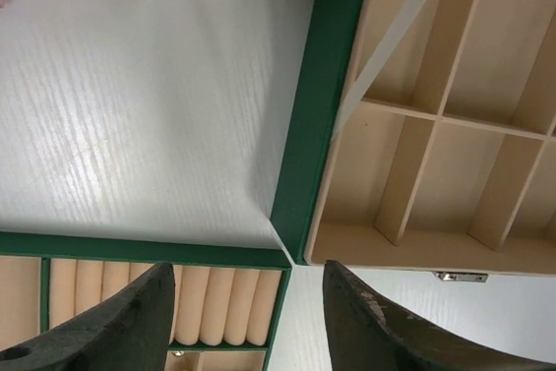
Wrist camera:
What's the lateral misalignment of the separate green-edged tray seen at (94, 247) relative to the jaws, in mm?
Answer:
Maybe 92 millimeters to the left.
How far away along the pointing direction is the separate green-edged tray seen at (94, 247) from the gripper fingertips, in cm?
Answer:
7 centimeters.
